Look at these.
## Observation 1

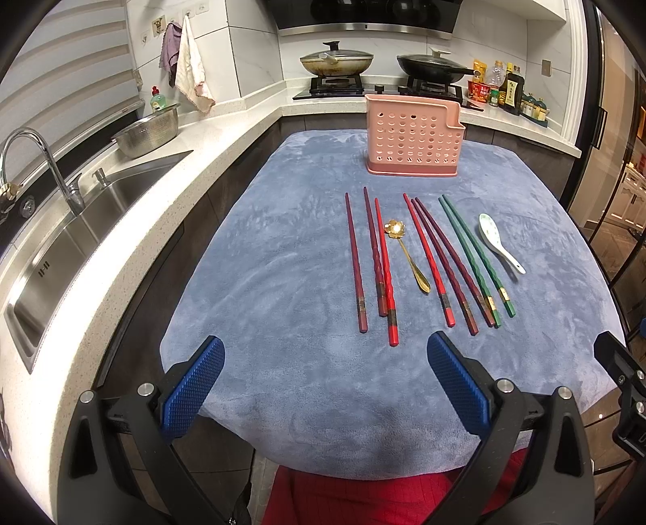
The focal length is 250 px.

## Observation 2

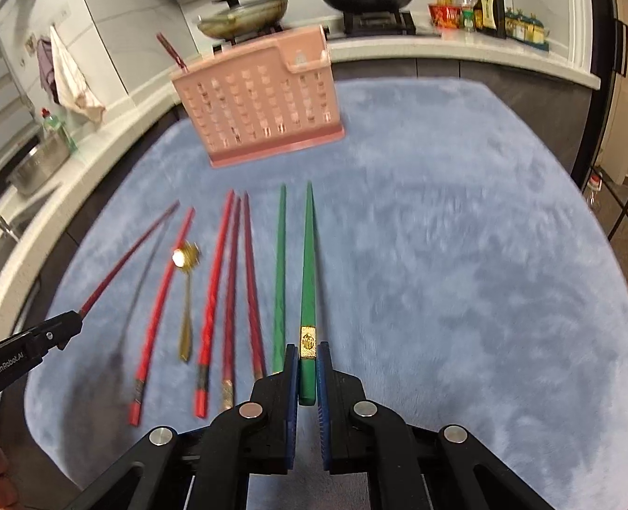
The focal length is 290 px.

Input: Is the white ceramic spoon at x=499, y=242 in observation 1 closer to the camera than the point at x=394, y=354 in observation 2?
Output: nope
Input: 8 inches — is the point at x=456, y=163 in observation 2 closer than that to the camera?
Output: nope
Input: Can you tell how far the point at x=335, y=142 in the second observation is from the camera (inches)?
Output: 13.6
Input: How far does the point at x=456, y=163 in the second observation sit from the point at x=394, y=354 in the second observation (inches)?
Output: 8.7
